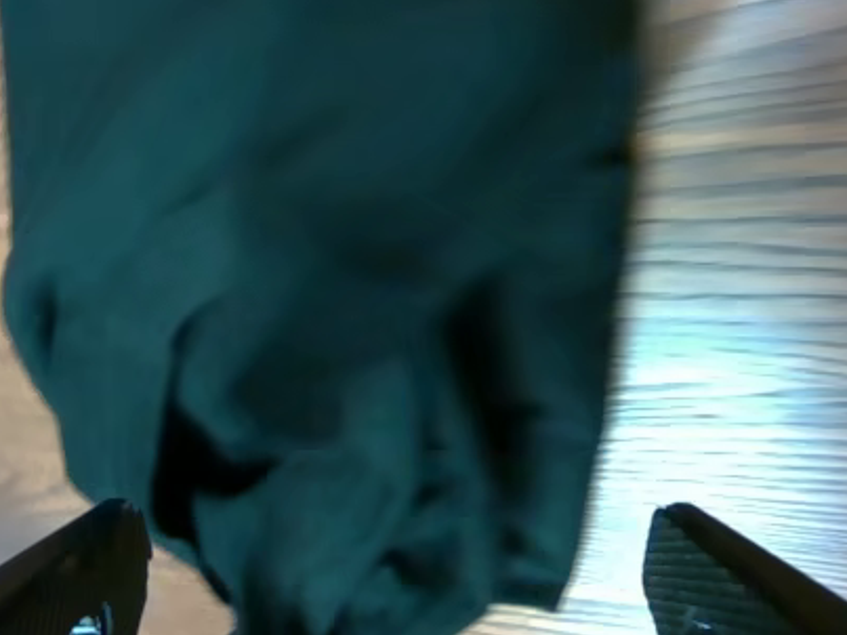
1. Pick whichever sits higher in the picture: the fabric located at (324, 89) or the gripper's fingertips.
The fabric located at (324, 89) is higher in the picture.
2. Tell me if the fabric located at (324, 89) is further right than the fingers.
no
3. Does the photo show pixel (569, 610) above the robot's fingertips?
No.
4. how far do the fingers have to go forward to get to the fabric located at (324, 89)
That'd be 13 centimeters.
